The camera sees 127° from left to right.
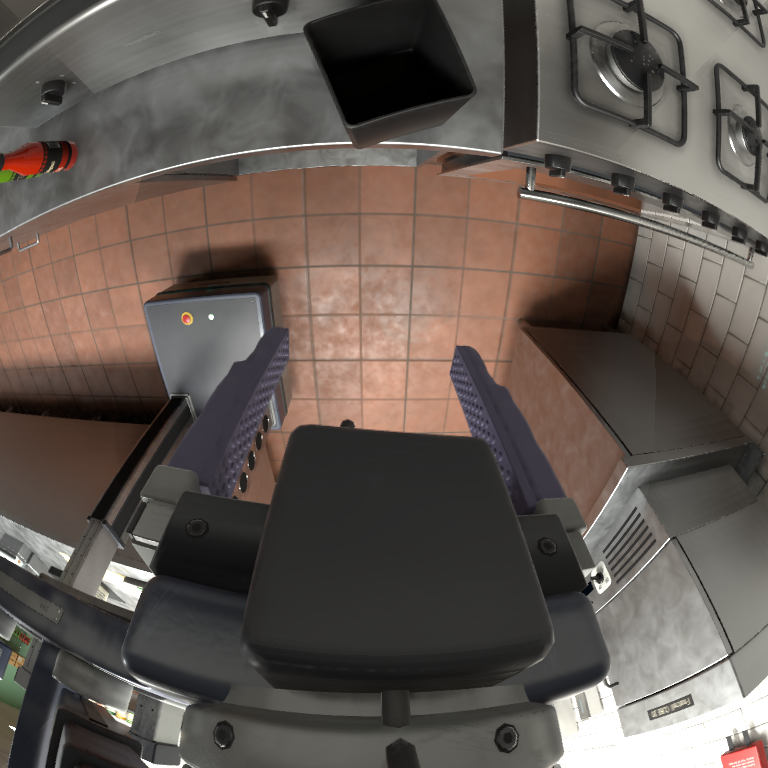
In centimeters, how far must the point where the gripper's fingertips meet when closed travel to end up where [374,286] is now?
118.0

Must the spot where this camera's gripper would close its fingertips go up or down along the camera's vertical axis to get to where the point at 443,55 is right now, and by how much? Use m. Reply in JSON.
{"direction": "up", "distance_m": 0.260}

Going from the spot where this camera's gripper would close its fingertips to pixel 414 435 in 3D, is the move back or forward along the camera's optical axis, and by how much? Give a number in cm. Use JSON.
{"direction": "back", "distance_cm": 11.7}

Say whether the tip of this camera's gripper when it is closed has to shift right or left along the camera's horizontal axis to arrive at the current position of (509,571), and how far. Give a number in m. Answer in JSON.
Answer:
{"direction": "right", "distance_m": 0.020}

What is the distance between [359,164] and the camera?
36.52 inches

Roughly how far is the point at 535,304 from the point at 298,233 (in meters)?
0.99

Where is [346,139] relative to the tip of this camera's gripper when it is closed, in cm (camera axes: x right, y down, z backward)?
(-3.4, -24.7, -13.9)

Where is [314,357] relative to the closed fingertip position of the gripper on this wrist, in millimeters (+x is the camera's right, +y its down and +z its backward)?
(-289, -96, -1276)

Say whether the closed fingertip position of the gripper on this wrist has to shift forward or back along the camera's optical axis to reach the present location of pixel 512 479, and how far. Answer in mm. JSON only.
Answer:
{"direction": "back", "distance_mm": 75}

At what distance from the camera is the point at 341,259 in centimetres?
123.3

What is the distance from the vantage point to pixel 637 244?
1.16 meters

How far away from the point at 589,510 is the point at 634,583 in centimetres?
23.5

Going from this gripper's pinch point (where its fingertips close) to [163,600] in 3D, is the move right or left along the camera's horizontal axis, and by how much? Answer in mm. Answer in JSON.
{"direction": "left", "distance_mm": 29}

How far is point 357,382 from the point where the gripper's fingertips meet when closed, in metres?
1.35

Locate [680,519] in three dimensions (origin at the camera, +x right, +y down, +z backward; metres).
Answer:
(0.657, 0.300, -0.525)

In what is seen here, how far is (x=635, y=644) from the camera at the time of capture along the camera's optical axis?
49.5 cm

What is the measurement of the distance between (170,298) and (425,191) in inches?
38.62

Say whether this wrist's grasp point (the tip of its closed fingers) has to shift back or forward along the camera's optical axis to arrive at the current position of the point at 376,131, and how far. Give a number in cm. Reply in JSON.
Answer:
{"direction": "forward", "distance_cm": 7.1}

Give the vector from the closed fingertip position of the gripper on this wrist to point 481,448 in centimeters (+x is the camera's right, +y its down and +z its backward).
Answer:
(2.1, 2.6, 11.8)

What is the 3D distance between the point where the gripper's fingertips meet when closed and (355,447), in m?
0.12
